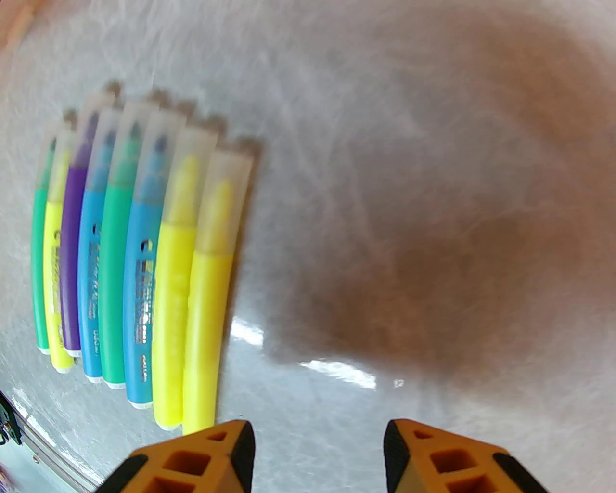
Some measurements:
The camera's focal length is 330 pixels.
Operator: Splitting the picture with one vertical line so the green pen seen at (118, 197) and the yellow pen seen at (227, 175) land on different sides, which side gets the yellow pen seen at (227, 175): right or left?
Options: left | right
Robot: right
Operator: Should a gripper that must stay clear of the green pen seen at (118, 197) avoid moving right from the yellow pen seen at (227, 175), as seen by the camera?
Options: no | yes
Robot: no
